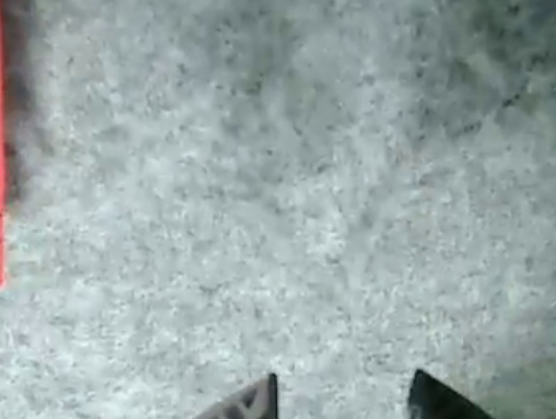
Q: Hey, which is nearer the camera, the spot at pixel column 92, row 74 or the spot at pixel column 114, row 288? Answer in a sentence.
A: It's the spot at pixel column 92, row 74.
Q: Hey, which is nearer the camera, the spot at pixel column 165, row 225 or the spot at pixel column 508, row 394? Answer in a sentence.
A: It's the spot at pixel column 165, row 225.
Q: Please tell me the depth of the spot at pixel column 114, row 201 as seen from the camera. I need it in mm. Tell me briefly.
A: 158 millimetres or so.
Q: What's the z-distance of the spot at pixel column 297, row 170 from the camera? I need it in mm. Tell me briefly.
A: Roughly 157 millimetres.
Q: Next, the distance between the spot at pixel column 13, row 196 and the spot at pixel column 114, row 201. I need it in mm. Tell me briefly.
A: Looks like 20 millimetres.
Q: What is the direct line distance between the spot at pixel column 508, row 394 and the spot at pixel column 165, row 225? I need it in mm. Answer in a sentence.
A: It comes to 103 millimetres.
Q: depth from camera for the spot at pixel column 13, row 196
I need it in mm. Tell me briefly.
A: About 156 millimetres from the camera.
